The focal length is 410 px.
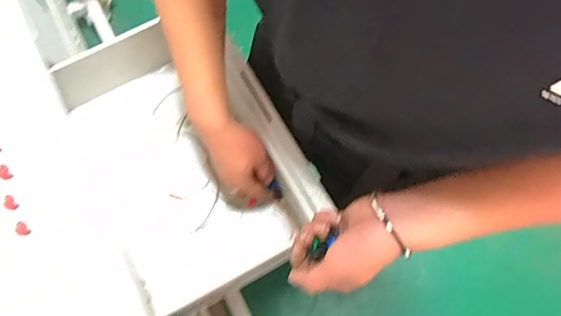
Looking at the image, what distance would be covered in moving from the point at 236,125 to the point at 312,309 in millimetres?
1076

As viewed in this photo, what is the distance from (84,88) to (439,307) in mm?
1403

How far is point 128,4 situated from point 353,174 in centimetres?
170.1

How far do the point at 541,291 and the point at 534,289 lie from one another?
26mm

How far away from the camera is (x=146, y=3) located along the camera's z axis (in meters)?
1.93

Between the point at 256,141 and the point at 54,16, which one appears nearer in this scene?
the point at 256,141

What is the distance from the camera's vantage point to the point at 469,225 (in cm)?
36.8

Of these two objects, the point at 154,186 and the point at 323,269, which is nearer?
the point at 323,269

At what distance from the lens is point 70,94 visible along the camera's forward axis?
616mm

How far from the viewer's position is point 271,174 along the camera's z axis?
572mm

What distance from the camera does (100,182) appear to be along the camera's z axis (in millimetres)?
577

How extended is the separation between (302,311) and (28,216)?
3.570 feet

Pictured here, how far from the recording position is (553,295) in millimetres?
1509

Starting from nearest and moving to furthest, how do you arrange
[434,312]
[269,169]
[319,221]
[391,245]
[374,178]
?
[391,245] < [319,221] < [374,178] < [269,169] < [434,312]

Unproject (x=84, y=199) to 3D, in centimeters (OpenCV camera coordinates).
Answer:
(-26.2, 5.5, 54.1)

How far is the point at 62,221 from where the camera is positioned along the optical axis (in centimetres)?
48.0

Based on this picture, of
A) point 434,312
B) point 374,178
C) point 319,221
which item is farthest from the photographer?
point 434,312

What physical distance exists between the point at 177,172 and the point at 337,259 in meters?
0.35

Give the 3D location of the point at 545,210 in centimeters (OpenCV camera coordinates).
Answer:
(22.6, 4.5, 35.2)

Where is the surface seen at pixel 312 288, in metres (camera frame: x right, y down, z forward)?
(0.031, 0.126, 0.396)

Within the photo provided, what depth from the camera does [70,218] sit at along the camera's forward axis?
492 mm

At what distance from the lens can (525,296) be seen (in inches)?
60.02

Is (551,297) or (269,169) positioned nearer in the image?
(269,169)
